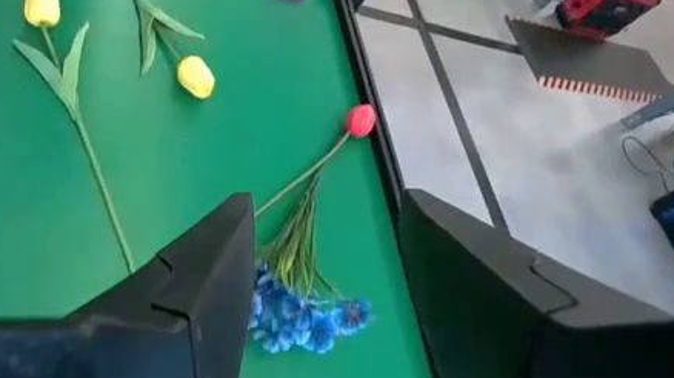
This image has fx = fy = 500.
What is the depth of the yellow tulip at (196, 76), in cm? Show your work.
True size ≈ 4.8 cm
Opposite edges: (181, 61), (212, 91)
Apparent size = √((212 − 181)² + (91 − 61)²) = 43 px
Depth = focal length × true size / apparent size = 500 × 4.8 / 43 = 55.8 cm
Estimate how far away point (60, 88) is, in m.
0.508
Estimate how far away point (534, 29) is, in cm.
291.8
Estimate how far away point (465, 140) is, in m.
2.116
